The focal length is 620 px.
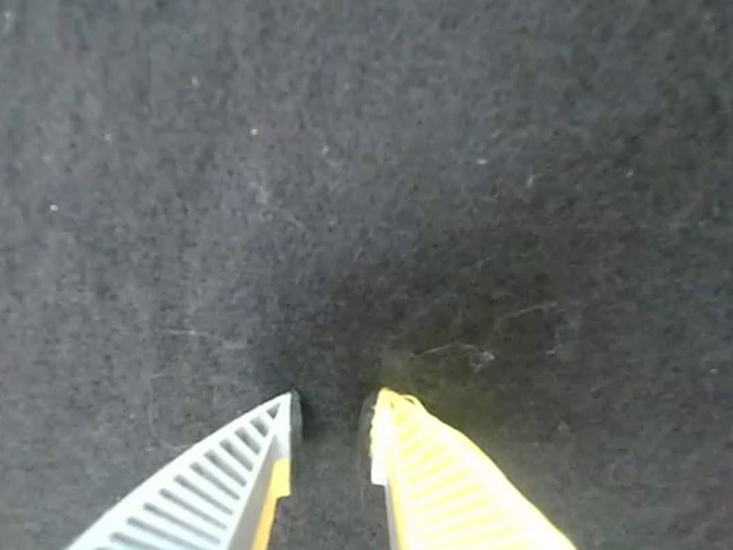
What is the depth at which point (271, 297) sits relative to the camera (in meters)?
0.13

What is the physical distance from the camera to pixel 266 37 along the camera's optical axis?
0.10 meters

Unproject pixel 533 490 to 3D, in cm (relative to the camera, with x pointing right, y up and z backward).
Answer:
(3.9, -5.0, -14.8)

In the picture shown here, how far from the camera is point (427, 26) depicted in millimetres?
104

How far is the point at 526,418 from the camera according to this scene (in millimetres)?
139

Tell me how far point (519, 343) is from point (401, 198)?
4.1cm

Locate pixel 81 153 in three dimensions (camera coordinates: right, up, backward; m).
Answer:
(-0.054, 0.023, -0.114)

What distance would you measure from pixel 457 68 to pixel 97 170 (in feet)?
0.23

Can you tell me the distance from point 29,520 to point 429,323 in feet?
0.38

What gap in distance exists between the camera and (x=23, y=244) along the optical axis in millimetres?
122

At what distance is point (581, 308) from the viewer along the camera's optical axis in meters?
0.13

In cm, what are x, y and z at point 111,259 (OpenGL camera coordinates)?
(-5.2, 0.3, -12.3)

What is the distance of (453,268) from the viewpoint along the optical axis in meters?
0.12

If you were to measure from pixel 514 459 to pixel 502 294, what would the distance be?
0.140 ft

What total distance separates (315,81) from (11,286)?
77 mm

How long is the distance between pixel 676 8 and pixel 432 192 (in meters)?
0.05

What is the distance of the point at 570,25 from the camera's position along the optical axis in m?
0.10

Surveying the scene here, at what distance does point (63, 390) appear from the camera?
0.14 metres
